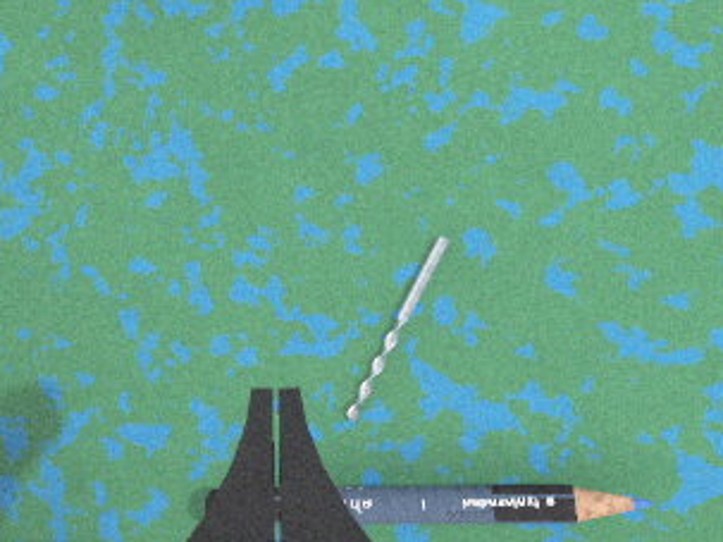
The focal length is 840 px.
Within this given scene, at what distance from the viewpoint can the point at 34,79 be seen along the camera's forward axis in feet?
0.784

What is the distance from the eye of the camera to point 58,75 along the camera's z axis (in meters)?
0.237

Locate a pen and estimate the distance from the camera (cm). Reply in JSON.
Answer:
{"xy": [476, 504], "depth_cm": 22.2}

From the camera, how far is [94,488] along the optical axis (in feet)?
0.830

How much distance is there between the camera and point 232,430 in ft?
0.794
